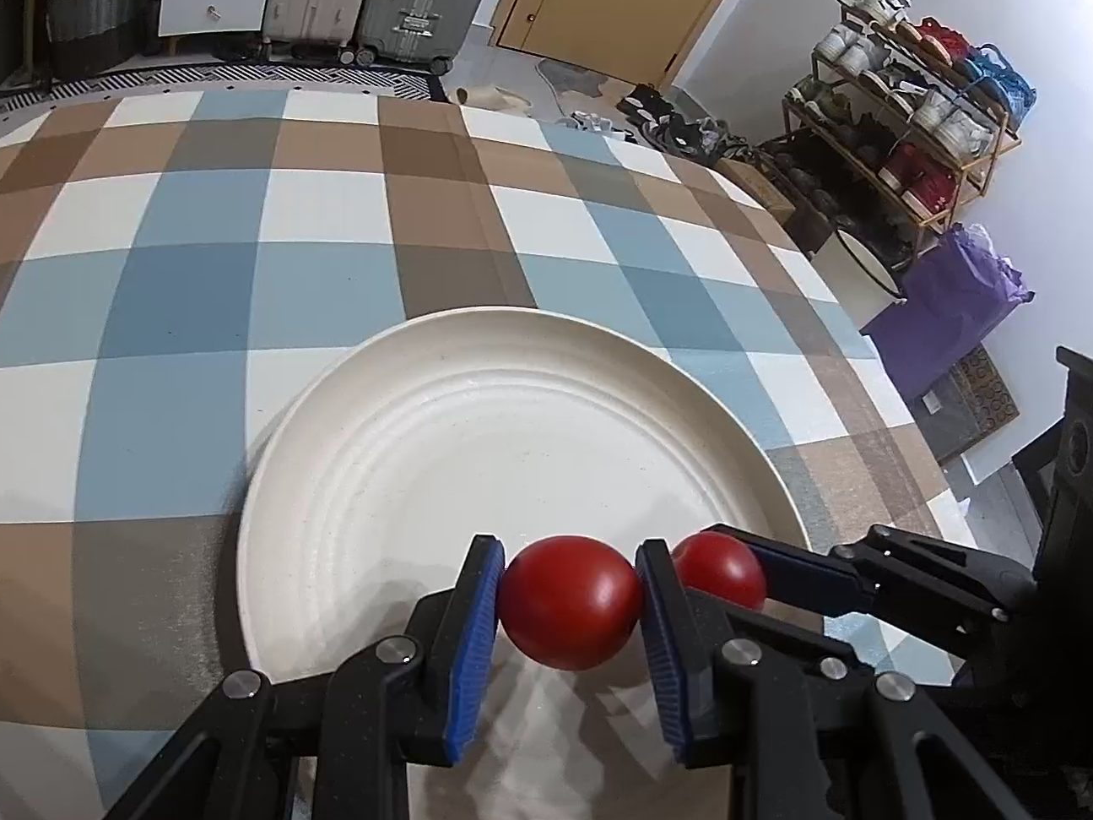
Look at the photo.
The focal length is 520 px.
Camera depth of the shoe rack at (x=970, y=172) relative to the large red tomato at (x=571, y=591): farther.
In this shot, the vertical image direction of the shoe rack at (x=970, y=172) with respect to the large red tomato at (x=571, y=591) is up.
Answer: to be horizontally centred in the photo, the shoe rack at (x=970, y=172) moves left.
Moving the shoe rack at (x=970, y=172) over to the plate at (x=515, y=424) requires a horizontal shift in the frame to the left.
